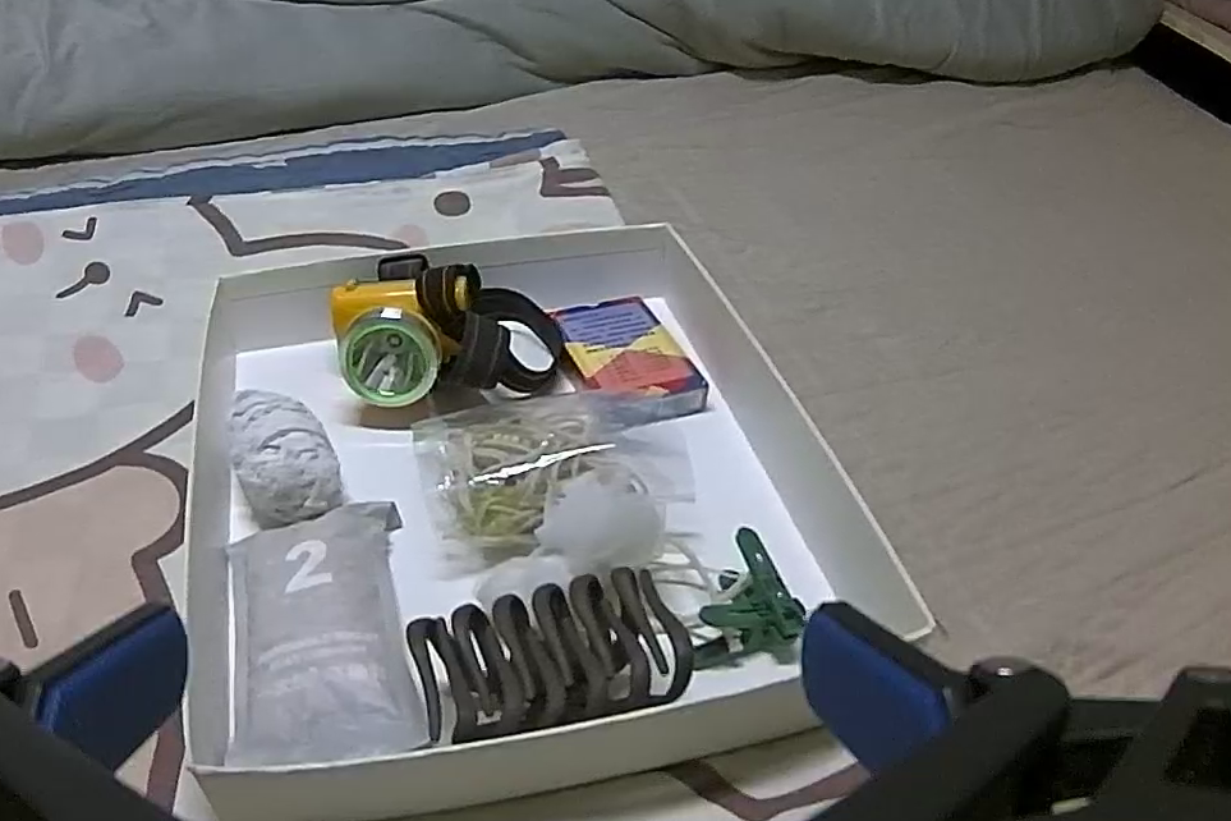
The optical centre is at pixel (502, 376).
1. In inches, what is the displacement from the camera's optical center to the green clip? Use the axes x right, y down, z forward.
(3.9, 3.8, 14.1)
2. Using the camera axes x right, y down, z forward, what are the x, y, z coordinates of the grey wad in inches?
(-3.8, 1.4, 16.3)
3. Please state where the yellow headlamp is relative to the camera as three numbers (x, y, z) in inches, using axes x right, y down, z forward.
(-2.2, -0.8, 18.3)
